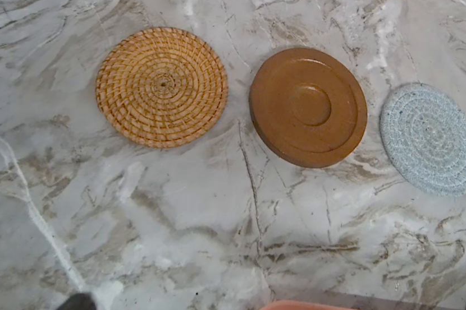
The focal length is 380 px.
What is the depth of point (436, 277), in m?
0.313
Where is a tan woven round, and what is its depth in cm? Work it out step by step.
Location: (160, 86)
Edges: (119, 131), (207, 43)
Apparent size = √((207 - 119)² + (131 - 43)²) = 124 px
Real size ≈ 10.4 cm
Distance from the camera = focal length · real size / apparent size = 380 · 10.4 / 124 = 31.9 cm
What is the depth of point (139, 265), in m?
0.267
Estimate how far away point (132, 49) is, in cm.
32.8
